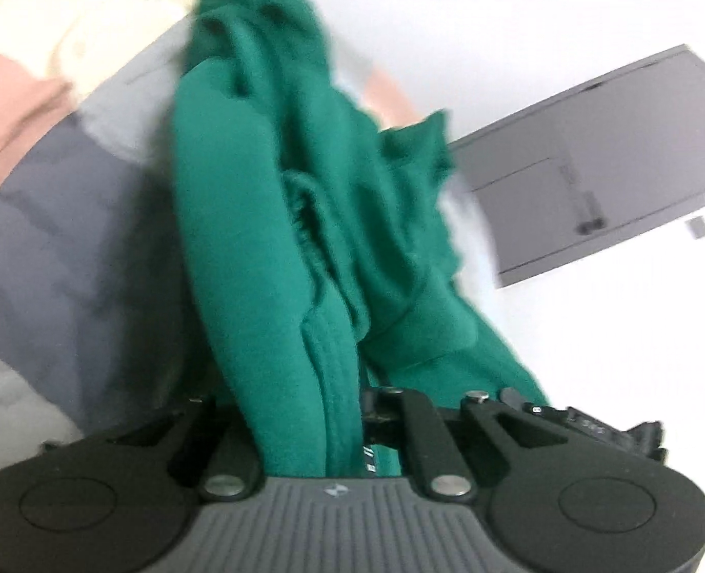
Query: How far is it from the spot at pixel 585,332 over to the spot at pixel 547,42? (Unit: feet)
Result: Straight line: 4.2 feet.
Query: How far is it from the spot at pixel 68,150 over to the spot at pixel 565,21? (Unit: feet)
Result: Straight line: 6.2 feet.
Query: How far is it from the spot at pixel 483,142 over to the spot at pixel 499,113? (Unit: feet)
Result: Straight line: 0.6 feet.
